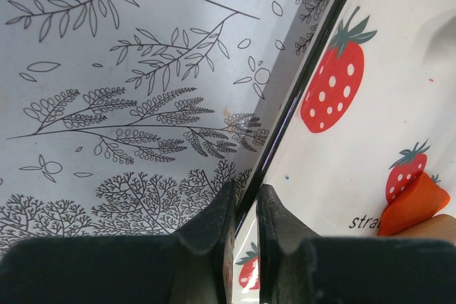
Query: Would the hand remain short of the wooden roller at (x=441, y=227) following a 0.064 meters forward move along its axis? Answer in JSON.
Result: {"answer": false}
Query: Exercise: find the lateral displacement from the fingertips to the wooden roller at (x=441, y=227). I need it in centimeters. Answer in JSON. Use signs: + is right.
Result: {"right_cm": 18.7}
